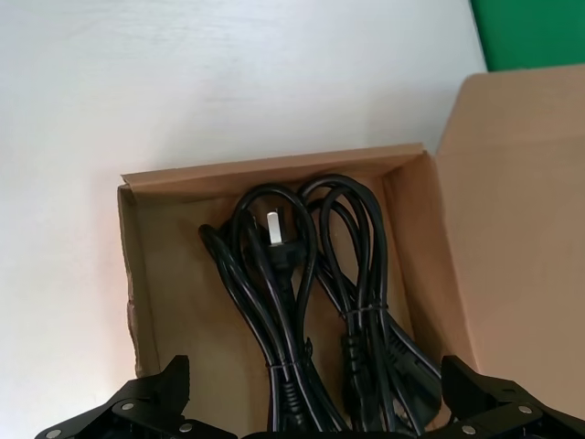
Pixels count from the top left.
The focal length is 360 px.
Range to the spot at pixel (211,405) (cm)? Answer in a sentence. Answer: Measured from the camera, the spot at pixel (211,405) is 20.7 cm away.
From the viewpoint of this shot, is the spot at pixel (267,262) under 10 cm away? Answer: No
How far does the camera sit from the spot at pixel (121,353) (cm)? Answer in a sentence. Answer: The estimated depth of the spot at pixel (121,353) from the camera is 20.0 cm.
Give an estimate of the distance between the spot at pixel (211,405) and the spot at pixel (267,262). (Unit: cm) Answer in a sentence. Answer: The distance of the spot at pixel (211,405) from the spot at pixel (267,262) is about 9.4 cm.
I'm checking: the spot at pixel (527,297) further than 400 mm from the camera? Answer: No
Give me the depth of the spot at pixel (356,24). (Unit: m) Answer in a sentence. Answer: The range from the camera to the spot at pixel (356,24) is 0.286 m.
